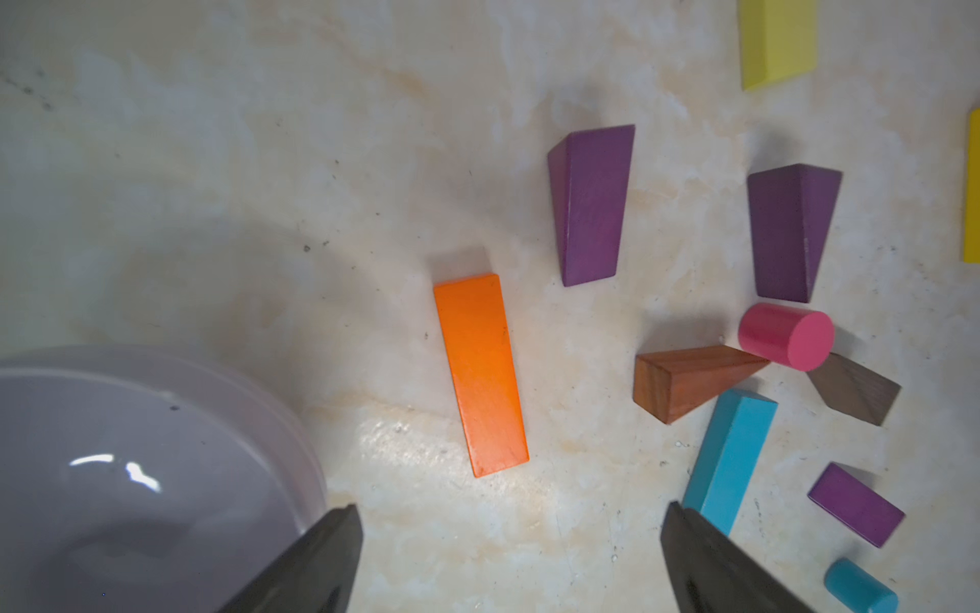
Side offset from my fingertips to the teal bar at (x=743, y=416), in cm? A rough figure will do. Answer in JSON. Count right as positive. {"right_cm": 14}
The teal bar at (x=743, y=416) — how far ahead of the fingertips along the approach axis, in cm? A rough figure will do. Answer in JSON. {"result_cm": 9}
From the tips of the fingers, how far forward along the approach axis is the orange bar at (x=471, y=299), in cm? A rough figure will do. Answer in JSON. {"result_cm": 8}
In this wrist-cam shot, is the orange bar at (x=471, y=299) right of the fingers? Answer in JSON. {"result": false}
